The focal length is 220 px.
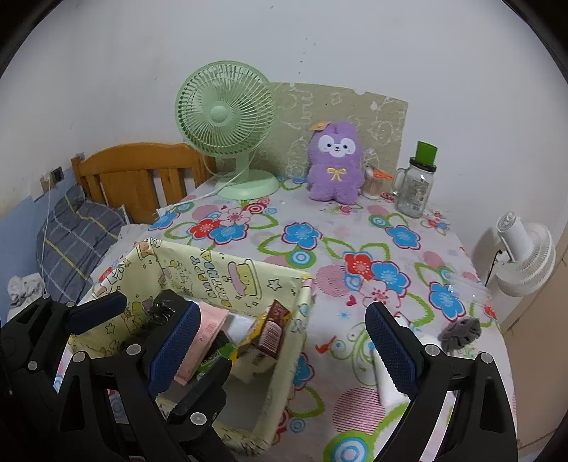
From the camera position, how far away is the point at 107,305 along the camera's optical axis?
0.377ft

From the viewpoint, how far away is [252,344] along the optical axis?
0.148 m

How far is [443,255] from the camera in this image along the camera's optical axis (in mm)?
363

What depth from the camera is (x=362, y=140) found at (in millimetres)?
528

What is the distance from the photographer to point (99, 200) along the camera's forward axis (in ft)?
2.795

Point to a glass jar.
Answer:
(414, 188)

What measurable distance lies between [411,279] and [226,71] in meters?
0.497

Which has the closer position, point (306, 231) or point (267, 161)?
point (306, 231)

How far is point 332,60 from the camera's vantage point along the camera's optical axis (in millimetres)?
410

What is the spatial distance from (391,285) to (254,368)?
24.8 cm

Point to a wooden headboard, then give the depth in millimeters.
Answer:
(135, 171), 692 millimeters

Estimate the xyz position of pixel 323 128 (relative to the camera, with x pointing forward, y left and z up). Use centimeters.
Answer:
(49.2, -10.4, 28.9)

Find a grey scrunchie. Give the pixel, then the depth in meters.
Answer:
[460, 332], 0.187 meters

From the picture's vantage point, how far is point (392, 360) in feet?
0.248

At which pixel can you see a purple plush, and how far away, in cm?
(336, 164), 47.2 cm

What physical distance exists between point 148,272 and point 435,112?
731 mm

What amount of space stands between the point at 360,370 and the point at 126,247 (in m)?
0.624

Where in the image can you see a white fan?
(525, 256)

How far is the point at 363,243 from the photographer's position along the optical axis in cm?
38.5

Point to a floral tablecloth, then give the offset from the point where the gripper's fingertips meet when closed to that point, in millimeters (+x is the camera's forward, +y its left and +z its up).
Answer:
(302, 249), offset (239, -33, 27)

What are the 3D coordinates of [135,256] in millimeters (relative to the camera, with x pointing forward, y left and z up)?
(203, 163, -14)

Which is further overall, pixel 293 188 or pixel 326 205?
pixel 293 188
